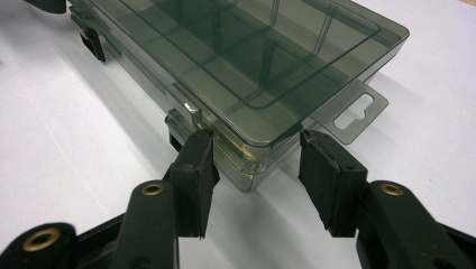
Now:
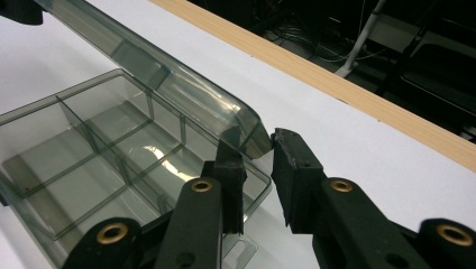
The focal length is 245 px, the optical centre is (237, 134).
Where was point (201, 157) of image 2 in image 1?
[293, 39]
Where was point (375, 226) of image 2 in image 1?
on the gripper
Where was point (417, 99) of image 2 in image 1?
out of view
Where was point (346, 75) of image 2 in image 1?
hidden
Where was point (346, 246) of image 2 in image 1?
on the gripper
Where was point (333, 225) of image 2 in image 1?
on the gripper
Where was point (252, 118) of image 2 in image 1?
moved
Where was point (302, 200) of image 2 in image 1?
on the gripper
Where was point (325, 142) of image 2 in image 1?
[440, 39]
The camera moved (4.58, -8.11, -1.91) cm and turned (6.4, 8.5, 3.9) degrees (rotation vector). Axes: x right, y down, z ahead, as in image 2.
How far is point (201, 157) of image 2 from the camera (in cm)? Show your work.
Same point in image 1: (293, 39)
Lens distortion: small
With the camera's turn undone = (293, 39) rotated by (-6.4, -8.5, -3.9) degrees = (249, 69)
Shift in y = 69 - 157 = -88 px
Pixels from centre = 69 - 134 = -65 px
Depth = (focal length · move down - pixels from centre · move ahead) / shift = (245 · (-8.11) - (-65) · (-1.91)) / (-88) = (-1986.95 - 124.15) / (-88) = -2111.1 / (-88) = 24.0 cm
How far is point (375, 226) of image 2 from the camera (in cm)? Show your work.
Same point in image 1: it moves with the camera, so can't triangulate
Estimated depth ≈ 5.5 cm
